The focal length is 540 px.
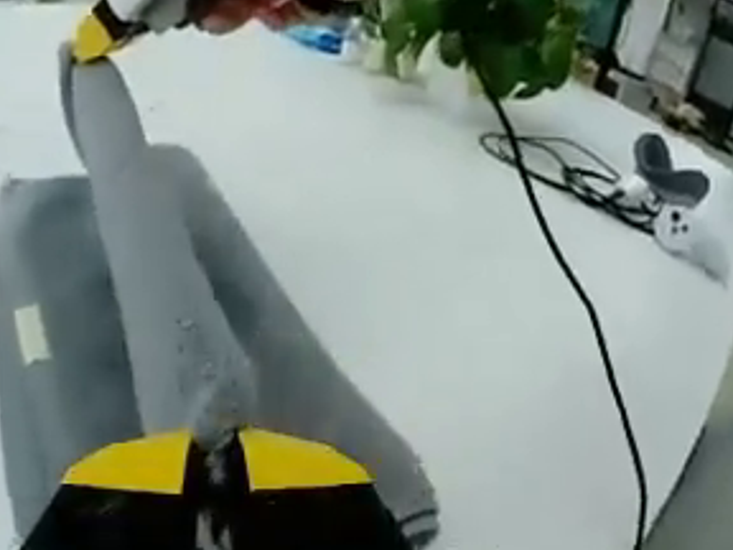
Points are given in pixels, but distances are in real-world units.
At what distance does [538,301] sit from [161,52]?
650mm

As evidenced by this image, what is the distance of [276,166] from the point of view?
19.98 inches

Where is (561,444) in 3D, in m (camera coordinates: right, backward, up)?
(0.127, -0.317, -0.109)

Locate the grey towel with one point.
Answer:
(169, 306)

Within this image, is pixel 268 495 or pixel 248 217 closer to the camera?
pixel 268 495

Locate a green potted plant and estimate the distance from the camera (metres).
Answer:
(484,24), 0.742 metres

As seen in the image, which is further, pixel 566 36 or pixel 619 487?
pixel 566 36

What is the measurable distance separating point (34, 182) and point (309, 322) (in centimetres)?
24.1

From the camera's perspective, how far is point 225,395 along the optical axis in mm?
121

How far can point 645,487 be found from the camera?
0.985 ft

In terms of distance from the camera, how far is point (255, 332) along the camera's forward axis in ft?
0.992

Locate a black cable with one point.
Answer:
(596, 324)

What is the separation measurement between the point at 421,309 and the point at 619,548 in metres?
0.219

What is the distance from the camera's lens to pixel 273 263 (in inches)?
14.92

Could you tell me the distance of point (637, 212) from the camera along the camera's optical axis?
0.715m

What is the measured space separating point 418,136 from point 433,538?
57.5 cm

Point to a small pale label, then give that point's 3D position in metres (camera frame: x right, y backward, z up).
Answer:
(29,332), at (-0.177, -0.248, -0.037)

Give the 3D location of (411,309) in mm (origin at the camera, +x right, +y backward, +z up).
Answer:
(32, -387, -25)

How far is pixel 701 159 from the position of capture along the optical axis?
1.381 m

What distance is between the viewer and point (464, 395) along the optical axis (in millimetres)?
328

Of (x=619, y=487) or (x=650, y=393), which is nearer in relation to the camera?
(x=619, y=487)
